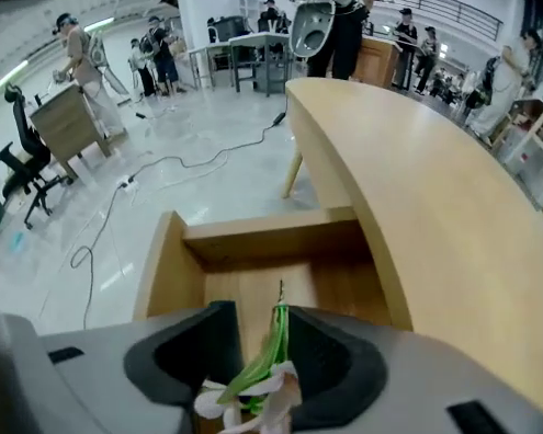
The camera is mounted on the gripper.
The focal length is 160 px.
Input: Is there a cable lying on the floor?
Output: Yes, a dark cable runs across the shiny floor.
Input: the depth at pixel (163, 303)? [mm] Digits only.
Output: 107
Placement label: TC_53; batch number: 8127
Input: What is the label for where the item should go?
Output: TC_53
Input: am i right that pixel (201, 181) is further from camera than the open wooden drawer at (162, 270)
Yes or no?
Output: yes
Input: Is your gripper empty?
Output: No, it is holding something with green stems and pale, petal-like parts.
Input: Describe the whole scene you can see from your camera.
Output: My gripper is holding an object with green stems and pale, petal-like parts over an open wooden drawer, next to a curved light wood surface. Behind it is a large, bright room with a shiny pale floor, a cable, desks and a black office chair. Several people are standing around in the background.
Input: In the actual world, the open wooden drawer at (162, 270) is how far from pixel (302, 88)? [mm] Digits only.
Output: 393
